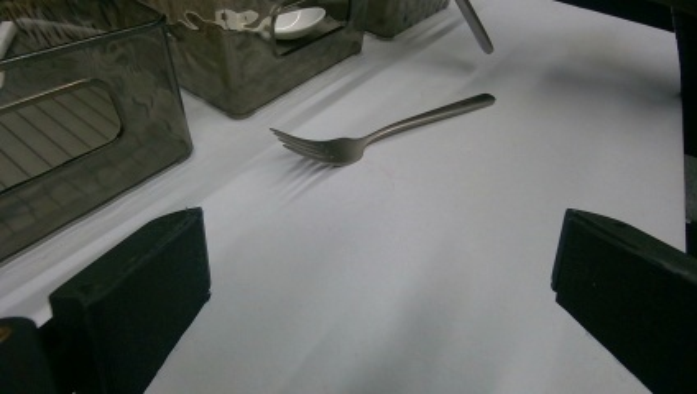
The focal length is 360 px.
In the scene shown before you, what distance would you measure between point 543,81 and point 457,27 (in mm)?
114

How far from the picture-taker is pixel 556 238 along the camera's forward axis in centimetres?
19.7

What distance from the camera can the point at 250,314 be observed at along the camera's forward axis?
15.0cm

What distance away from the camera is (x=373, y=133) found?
0.235 meters

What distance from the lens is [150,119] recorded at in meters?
0.173

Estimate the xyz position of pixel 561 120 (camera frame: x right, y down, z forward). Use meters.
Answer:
(0.167, -0.060, 0.278)

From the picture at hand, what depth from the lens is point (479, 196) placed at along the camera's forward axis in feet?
0.695

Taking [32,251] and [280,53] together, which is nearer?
[32,251]

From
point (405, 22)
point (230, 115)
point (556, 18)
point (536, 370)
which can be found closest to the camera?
point (536, 370)

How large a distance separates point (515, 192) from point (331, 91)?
148mm

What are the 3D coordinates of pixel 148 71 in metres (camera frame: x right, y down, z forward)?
(-0.091, -0.057, 0.161)

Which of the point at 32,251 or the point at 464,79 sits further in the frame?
the point at 464,79

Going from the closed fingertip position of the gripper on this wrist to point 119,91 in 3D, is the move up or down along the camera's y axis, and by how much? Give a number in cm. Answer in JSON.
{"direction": "up", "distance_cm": 5.4}

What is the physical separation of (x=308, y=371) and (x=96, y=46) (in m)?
0.152

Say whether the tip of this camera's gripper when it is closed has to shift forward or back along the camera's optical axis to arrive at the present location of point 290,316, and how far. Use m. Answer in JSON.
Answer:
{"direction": "forward", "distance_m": 0.038}

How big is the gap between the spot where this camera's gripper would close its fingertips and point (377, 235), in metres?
0.072

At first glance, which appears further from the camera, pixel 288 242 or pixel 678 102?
pixel 678 102

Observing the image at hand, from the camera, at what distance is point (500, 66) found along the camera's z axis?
1.082 ft

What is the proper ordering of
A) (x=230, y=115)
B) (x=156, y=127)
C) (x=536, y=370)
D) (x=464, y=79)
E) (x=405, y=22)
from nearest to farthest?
(x=536, y=370), (x=156, y=127), (x=230, y=115), (x=464, y=79), (x=405, y=22)

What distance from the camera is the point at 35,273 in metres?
0.151

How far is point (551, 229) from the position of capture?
0.201 m

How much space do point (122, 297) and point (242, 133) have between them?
177mm

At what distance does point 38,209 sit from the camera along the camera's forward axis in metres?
0.152

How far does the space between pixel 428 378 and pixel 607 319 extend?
0.088 meters

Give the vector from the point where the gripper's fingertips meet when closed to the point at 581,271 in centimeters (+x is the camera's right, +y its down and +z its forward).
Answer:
(3.9, 0.8, -4.0)

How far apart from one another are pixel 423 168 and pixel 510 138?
0.262ft

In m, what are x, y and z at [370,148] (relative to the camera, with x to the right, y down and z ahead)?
(0.014, -0.031, 0.230)
